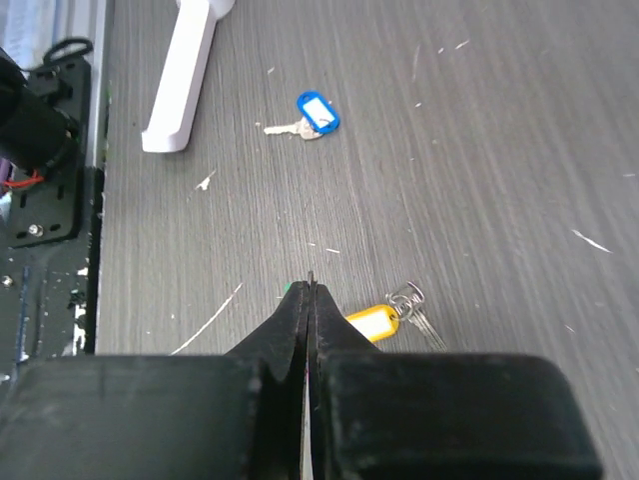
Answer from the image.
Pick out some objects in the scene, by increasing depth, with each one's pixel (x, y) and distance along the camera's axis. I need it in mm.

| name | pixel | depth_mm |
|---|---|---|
| key with blue tag | [321, 117] | 324 |
| white plastic handle | [169, 129] | 329 |

